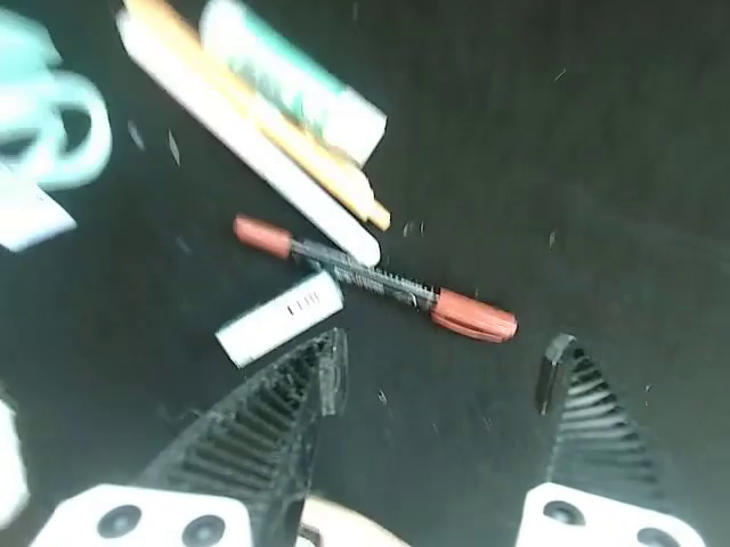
Suppose the gripper picks items starting from the bottom of the frame and working up. Which of the glue stick located at column 290, row 79 or the eraser located at column 281, row 318 does it pick second?
the glue stick
In a NumPy image array indexed as img[row, col] with row 0 at the top, is the row index of the marker located at column 371, row 280 smaller than that of the glue stick located at column 290, row 79?
no
